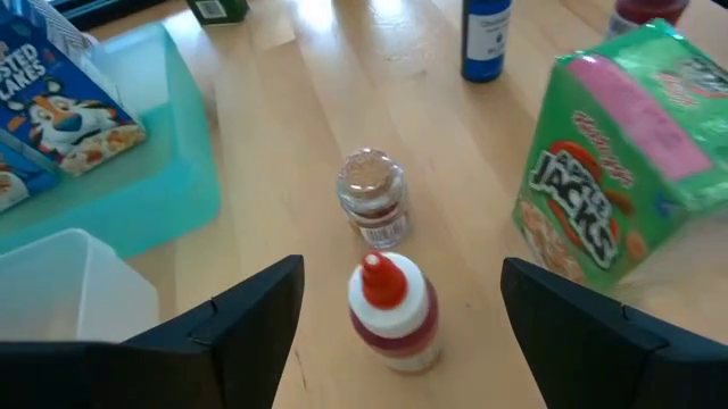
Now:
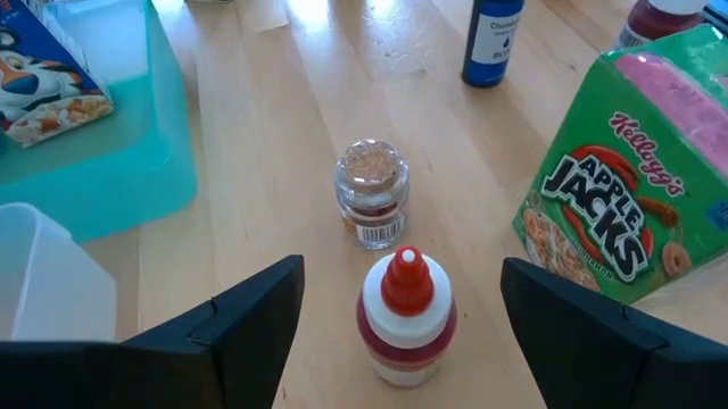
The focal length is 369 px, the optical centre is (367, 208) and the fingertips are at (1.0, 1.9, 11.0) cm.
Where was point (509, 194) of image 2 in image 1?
[506, 187]
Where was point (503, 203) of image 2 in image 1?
[502, 196]
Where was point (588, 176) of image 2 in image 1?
[564, 170]
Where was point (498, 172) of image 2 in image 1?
[497, 166]
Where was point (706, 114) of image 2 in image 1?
[645, 111]
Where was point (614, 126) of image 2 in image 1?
[577, 123]
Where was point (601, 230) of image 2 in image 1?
[578, 219]
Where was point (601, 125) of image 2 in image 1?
[567, 123]
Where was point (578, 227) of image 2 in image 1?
[561, 218]
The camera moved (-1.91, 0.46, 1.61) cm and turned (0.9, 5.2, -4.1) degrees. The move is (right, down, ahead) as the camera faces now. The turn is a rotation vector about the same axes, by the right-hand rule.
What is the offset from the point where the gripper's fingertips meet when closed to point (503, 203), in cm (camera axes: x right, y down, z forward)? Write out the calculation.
Same point in image 1: (502, 196)
Lens distortion: small
Without the rotation = (502, 196) rotated by (-0.9, -5.2, 4.1) degrees = (465, 210)
Shift in x = 465 - 503 = -38 px
Pixels from centre = 465 - 367 = 98 px
Depth = (focal length × move right - pixels from centre × move ahead) / shift = (369 × (-1.91) - 98 × 1.61) / (-38) = (-704.79 - 157.78) / (-38) = -862.57 / (-38) = 22.7 cm
Right of the camera = (x - centre x) × depth / focal length = (503 - 367) × 22.7 / 369 = 8.4 cm
Down from the camera = (y - centre y) × depth / focal length = (203 - 208) × 22.7 / 369 = -0.3 cm
From the fingertips = (right, down, depth) - fingertips = (8.4, -0.3, 22.7) - (1.0, 1.9, 11.0) = (7.4, -2.2, 11.7) cm
Between the fingers? no
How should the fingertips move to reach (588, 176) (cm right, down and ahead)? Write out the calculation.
Same point in image 1: (564, 170)
Lens distortion: small
Without the rotation = (564, 170) rotated by (-0.9, -5.2, 4.1) degrees = (525, 190)
Shift in x = 525 - 588 = -63 px
Pixels from centre = 525 - 367 = 158 px
Depth = (focal length × move right - pixels from centre × move ahead) / shift = (369 × (-1.91) - 158 × 1.61) / (-63) = (-704.79 - 254.38) / (-63) = -959.17 / (-63) = 15.2 cm
Right of the camera = (x - centre x) × depth / focal length = (588 - 367) × 15.2 / 369 = 9.1 cm
Down from the camera = (y - centre y) × depth / focal length = (176 - 208) × 15.2 / 369 = -1.3 cm
From the fingertips = (right, down, depth) - fingertips = (9.1, -1.3, 15.2) - (1.0, 1.9, 11.0) = (8.1, -3.2, 4.2) cm
Between the fingers? no
